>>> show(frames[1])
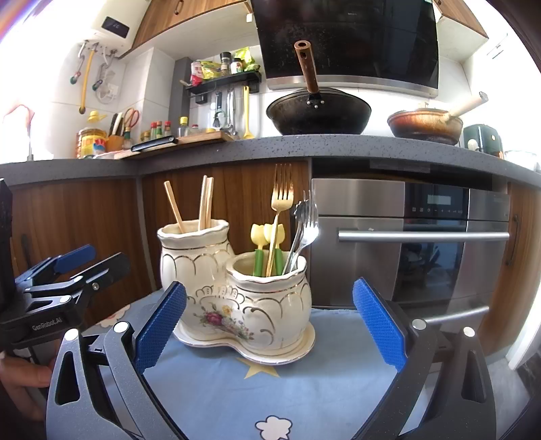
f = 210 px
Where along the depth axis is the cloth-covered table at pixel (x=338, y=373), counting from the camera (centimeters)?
~17.5 centimetres.

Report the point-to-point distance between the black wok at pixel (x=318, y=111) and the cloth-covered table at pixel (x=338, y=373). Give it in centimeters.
~58.5 centimetres.

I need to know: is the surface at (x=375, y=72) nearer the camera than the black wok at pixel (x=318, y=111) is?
No.

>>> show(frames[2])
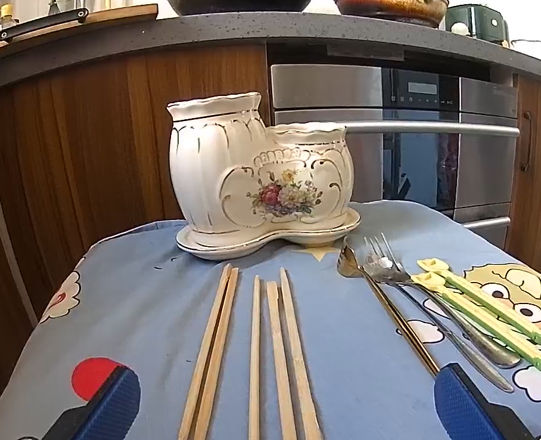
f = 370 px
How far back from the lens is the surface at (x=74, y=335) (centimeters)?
~23.0 centimetres.

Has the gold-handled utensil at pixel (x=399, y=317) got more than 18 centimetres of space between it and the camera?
Yes.

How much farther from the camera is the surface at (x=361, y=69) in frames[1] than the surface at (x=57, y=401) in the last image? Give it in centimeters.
53.9 centimetres.

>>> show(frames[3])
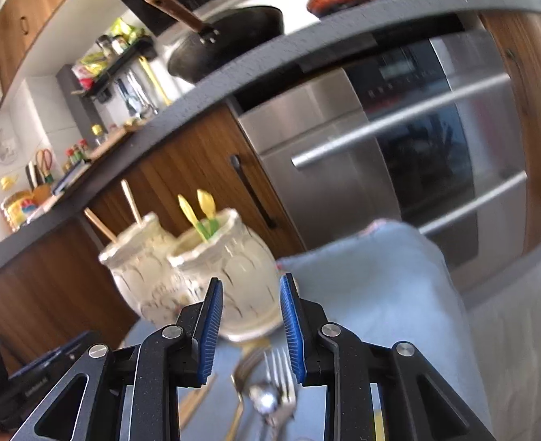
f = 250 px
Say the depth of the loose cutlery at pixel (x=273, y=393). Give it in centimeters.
~16.4 centimetres.

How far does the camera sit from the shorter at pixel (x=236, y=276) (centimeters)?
~20.1 centimetres.

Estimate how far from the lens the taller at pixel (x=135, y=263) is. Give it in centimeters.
~21.3 centimetres.

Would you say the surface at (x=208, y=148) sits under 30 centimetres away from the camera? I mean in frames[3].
No.

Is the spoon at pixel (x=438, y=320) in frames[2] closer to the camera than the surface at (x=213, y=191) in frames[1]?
Yes.

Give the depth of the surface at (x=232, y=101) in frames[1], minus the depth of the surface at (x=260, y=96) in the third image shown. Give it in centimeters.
50.7 centimetres.

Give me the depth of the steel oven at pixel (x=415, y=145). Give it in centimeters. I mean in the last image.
~38.4 centimetres.

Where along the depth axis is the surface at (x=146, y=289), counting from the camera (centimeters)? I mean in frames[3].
~21.5 centimetres.

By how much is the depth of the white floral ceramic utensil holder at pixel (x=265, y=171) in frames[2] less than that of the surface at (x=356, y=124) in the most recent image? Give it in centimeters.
6.3 centimetres.

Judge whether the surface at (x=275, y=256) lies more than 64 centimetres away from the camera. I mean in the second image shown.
No.

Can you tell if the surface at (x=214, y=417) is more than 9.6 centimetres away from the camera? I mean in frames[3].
Yes.

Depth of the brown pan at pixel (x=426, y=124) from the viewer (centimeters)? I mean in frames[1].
~47.5 centimetres.

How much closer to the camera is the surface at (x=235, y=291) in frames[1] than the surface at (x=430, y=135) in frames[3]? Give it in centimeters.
18.6 centimetres.

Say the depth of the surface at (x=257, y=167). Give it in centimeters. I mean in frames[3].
~43.1 centimetres.

